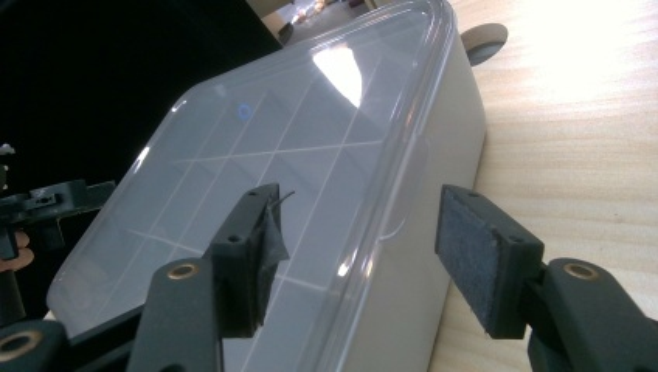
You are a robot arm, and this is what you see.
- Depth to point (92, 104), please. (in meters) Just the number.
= 0.935
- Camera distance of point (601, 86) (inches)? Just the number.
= 6.9
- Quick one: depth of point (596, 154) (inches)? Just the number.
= 6.3
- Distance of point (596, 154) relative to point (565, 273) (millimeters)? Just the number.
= 130
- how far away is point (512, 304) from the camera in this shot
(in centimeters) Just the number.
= 7.2
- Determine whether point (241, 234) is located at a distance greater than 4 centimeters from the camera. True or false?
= True
